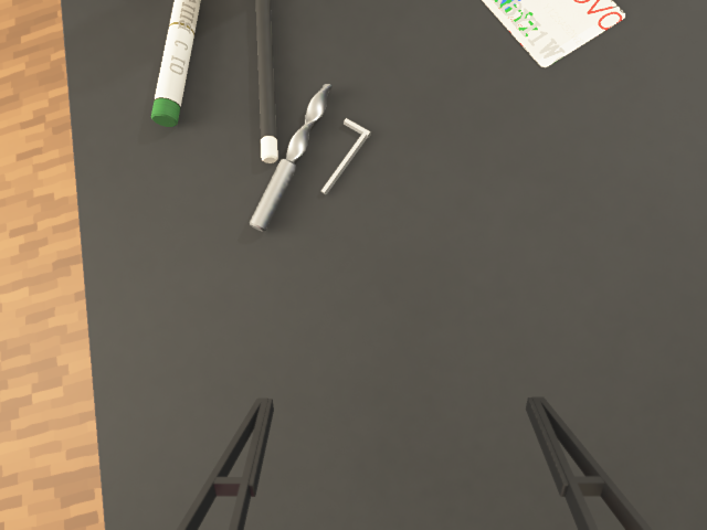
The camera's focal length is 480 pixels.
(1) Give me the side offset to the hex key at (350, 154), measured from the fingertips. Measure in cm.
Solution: left 1.8 cm
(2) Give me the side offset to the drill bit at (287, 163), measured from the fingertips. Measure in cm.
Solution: left 5.2 cm
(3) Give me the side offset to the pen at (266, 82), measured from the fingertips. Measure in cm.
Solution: left 6.6 cm
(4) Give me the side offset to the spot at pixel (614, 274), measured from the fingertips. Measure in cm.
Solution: right 11.0 cm
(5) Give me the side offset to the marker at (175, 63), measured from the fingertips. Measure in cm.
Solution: left 12.2 cm
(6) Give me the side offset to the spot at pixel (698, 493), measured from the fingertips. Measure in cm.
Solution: right 13.3 cm
